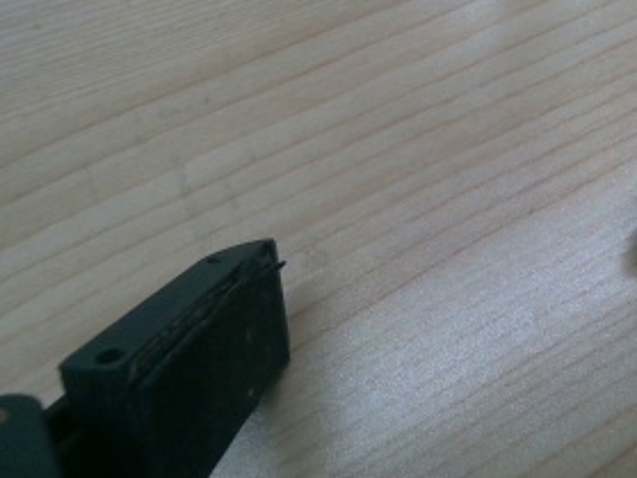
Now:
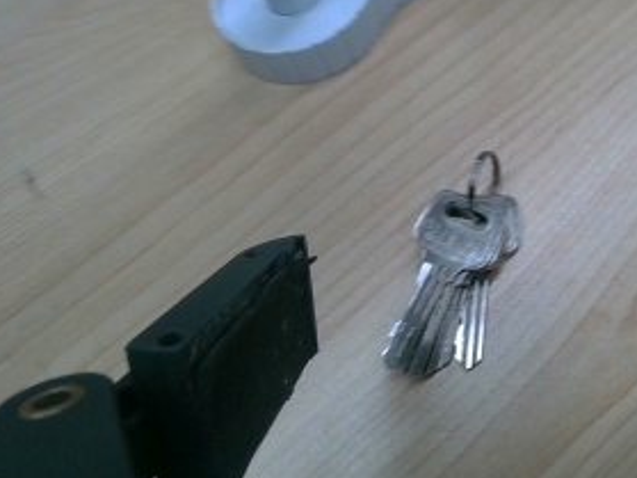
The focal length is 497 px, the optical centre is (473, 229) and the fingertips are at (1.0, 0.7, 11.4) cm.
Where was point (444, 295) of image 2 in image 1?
out of view
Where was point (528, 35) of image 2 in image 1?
out of view
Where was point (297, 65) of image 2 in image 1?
out of view
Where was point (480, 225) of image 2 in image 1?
out of view
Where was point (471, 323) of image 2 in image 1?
out of view
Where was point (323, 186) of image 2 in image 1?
[552, 41]
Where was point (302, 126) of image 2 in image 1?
out of view
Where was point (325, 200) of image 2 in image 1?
[554, 56]
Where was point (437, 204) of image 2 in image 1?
out of view
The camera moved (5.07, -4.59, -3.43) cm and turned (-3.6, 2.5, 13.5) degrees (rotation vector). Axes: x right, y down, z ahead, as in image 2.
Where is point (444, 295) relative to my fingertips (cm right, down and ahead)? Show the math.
Same point in image 1: out of view, so can't triangulate
Depth ≈ 13.9 cm
Right of the camera = (x - centre x) · depth / focal length = (444 - 473) · 13.9 / 497 = -0.8 cm
Down from the camera = (y - centre y) · depth / focal length = (295 - 229) · 13.9 / 497 = 1.8 cm
From the fingertips = (right, down, depth) - fingertips = (-0.8, 1.8, 13.9) - (1.0, 0.7, 11.4) = (-1.8, 1.1, 2.5) cm
Between the fingers? no
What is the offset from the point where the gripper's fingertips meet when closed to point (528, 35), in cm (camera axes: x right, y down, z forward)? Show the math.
Same point in image 1: out of view, so can't triangulate
Depth ≈ 17.8 cm
Right of the camera = (x - centre x) · depth / focal length = (528 - 473) · 17.8 / 497 = 2.0 cm
Down from the camera = (y - centre y) · depth / focal length = (35 - 229) · 17.8 / 497 = -6.9 cm
From the fingertips = (right, down, depth) - fingertips = (2.0, -6.9, 17.8) - (1.0, 0.7, 11.4) = (1.0, -7.6, 6.4) cm
Between the fingers? no
